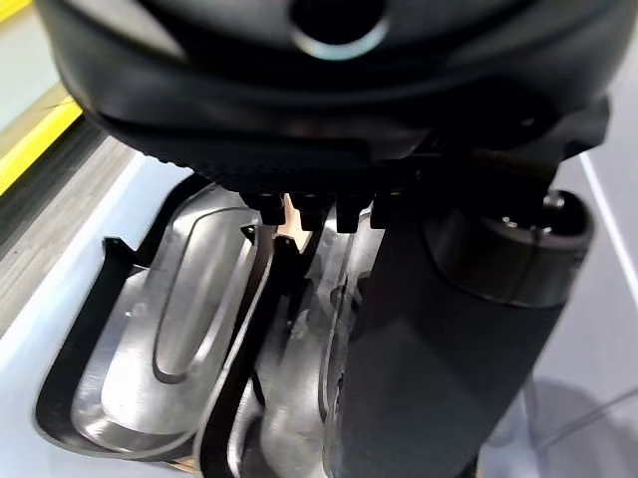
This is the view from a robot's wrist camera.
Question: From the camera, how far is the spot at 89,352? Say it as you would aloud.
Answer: Twenty-two centimetres

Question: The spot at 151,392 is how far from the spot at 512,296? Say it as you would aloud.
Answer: Twenty-three centimetres

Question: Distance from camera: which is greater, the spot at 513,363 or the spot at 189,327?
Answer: The spot at 189,327

